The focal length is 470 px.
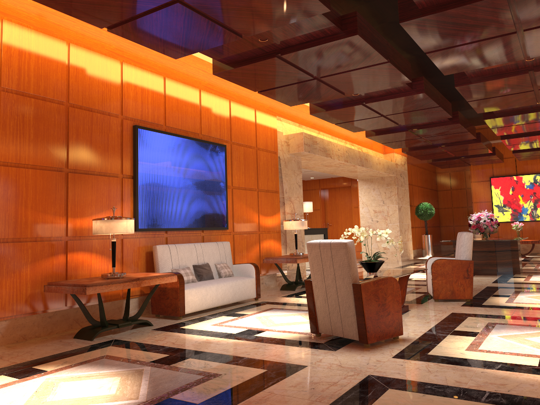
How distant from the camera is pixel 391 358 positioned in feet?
12.4

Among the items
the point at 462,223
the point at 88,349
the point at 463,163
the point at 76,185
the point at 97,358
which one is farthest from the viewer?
the point at 462,223

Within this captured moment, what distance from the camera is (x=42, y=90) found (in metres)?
5.34

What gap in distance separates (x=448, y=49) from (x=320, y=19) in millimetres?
1858

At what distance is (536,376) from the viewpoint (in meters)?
3.22

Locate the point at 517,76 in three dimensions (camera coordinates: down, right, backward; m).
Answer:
(-1.63, 3.75, -7.09)

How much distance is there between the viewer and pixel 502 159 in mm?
16478

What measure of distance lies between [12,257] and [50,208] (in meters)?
0.67

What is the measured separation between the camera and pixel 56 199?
5364 millimetres

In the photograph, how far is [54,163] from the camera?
539 centimetres

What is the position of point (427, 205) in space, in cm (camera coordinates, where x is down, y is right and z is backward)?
(77, 562, -1664)

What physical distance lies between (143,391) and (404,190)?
1369 cm

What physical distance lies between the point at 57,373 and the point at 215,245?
369 cm

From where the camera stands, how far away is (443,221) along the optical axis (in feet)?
68.1

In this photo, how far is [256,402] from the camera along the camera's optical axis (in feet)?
9.58

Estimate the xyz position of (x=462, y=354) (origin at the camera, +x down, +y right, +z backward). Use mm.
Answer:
(1403, 1578, -3836)

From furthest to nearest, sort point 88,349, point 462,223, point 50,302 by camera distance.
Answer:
point 462,223, point 50,302, point 88,349

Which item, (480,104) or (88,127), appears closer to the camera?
(88,127)

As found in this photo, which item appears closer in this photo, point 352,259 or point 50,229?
point 352,259

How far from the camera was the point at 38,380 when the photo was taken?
354 centimetres

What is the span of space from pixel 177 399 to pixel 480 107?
26.3 ft

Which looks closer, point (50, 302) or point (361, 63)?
point (50, 302)

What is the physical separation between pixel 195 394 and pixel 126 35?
3851 millimetres
